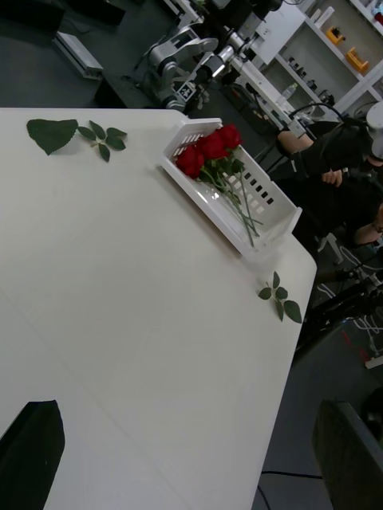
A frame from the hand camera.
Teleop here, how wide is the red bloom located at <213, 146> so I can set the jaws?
0.060 meters

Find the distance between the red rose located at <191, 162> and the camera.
0.765 meters

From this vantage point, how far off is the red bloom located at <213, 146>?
0.787 meters

